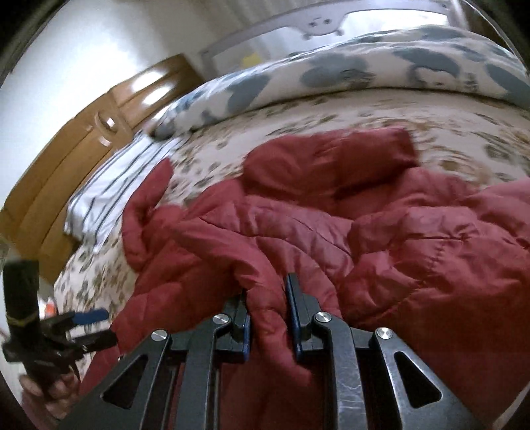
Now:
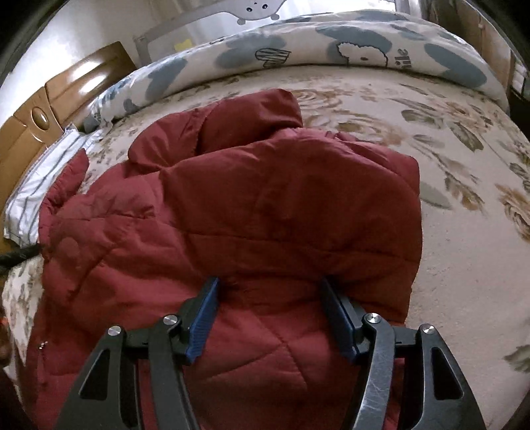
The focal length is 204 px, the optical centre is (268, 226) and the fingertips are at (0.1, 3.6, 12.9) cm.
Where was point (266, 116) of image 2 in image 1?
[397, 156]
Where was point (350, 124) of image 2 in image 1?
[451, 162]
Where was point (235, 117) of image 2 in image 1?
[372, 153]
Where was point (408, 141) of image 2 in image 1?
[493, 180]
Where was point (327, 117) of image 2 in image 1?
[429, 153]
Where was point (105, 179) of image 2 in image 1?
[219, 194]
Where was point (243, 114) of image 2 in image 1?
[379, 151]
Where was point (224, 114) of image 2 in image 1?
[361, 149]
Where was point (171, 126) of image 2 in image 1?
[294, 150]
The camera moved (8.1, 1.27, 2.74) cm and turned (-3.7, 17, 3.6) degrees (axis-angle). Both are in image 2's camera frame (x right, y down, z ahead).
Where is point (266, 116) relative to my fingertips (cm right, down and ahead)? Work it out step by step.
In image 1: (397, 156)
Lens distortion: too large to triangulate
Estimated depth ≈ 18.3 cm
Right of the camera ≈ -0.2 cm
Down from the camera ≈ -10.9 cm
Offset = (right, down, depth) − fingertips = (-0.2, -10.9, 18.3) − (0.1, 3.6, 12.9) = (-0.3, -14.5, 5.4) cm
Would the fingertips close on that exact spot? no
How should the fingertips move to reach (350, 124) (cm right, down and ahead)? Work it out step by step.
In image 1: (451, 162)
Lens distortion: too large to triangulate
Estimated depth ≈ 22.8 cm
Right of the camera ≈ 10.8 cm
Down from the camera ≈ -13.4 cm
Offset = (right, down, depth) − fingertips = (10.8, -13.4, 22.8) − (0.1, 3.6, 12.9) = (10.7, -17.0, 9.9) cm
Would the fingertips close on that exact spot? no
